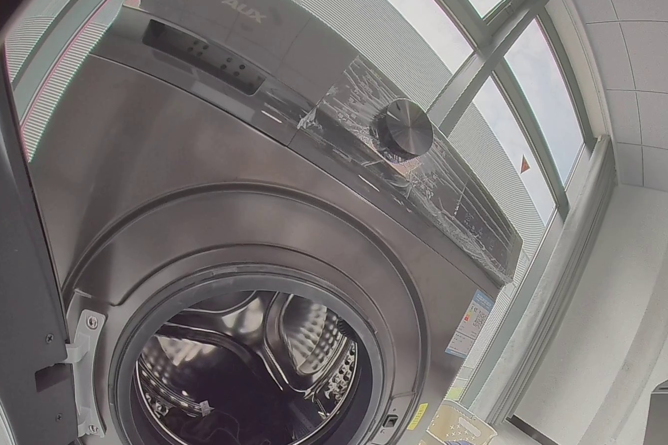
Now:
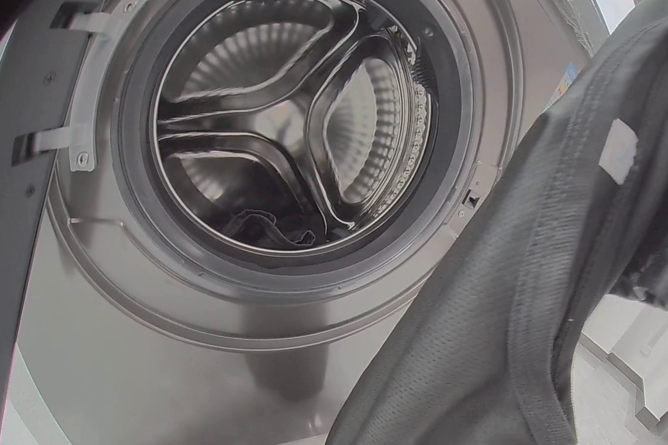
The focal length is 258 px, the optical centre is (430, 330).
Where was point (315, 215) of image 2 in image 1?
[274, 387]
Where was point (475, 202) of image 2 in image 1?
[395, 421]
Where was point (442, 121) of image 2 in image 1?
[363, 366]
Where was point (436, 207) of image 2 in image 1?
[363, 432]
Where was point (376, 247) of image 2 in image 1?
out of view
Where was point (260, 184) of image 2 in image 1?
[227, 366]
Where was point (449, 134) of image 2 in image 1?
[368, 379]
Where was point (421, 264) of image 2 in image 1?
out of view
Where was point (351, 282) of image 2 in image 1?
out of view
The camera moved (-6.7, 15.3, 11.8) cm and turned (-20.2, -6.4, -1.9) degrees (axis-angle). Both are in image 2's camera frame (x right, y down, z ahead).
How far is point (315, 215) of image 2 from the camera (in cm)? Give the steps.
Same point in image 1: (274, 387)
Lens distortion: too large to triangulate
Estimated depth ≈ 45.3 cm
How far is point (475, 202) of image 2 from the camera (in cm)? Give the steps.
Same point in image 1: (395, 421)
Lens distortion: too large to triangulate
Estimated depth ≈ 30.4 cm
